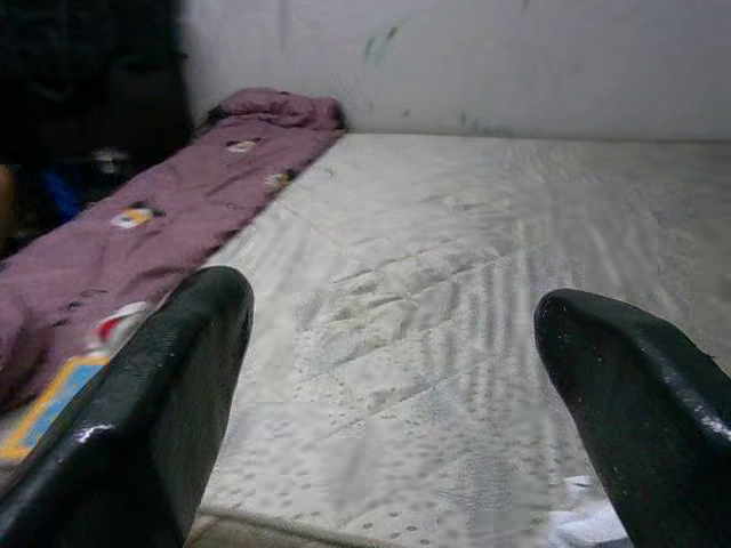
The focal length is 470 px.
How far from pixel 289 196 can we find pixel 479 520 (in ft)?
2.83

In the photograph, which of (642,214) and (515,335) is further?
(642,214)

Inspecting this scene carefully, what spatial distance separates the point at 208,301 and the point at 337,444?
1.596 ft

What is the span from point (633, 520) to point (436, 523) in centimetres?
42.9

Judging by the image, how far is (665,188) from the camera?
1.10 meters

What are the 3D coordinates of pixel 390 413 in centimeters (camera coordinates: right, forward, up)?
(2.7, 56.3, -17.0)

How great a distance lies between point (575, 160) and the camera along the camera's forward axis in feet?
4.17

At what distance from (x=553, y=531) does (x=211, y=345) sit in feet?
1.55

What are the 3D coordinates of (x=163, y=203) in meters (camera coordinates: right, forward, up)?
(-0.474, 1.083, 0.162)

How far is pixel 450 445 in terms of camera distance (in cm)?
52.1

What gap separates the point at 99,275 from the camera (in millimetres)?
836

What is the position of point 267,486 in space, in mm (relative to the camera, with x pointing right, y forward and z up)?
(-106, 491, -227)

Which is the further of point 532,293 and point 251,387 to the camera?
point 532,293

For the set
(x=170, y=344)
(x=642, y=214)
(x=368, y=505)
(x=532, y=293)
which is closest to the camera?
(x=170, y=344)

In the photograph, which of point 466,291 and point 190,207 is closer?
point 466,291

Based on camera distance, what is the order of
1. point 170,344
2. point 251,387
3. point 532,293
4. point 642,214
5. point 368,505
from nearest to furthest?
point 170,344
point 368,505
point 251,387
point 532,293
point 642,214

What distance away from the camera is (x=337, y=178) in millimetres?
1226

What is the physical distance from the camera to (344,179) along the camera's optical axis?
1.22m

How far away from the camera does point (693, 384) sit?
0.205 ft

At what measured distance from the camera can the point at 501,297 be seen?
754 millimetres

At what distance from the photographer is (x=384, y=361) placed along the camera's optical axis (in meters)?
0.64

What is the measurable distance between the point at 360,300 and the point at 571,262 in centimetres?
39.3

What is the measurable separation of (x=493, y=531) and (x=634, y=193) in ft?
3.01
